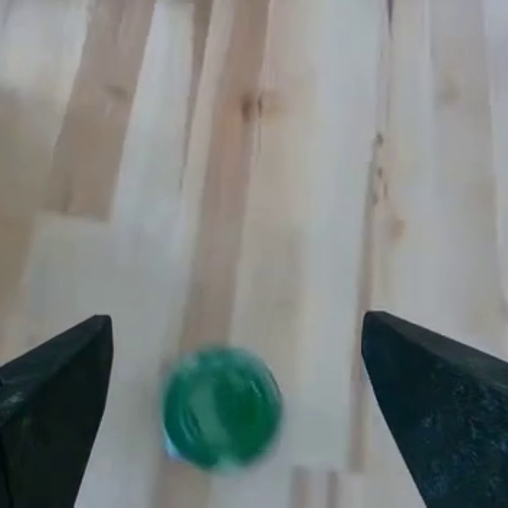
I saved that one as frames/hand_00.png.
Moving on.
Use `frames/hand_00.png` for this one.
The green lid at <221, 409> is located 0.065 m from the end effector's fingertips.
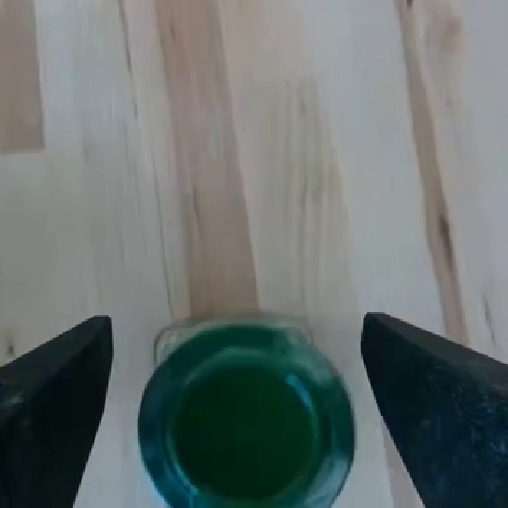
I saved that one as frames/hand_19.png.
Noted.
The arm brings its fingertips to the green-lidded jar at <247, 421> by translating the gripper 0.001 m right, 0.007 m down and 0.022 m back.
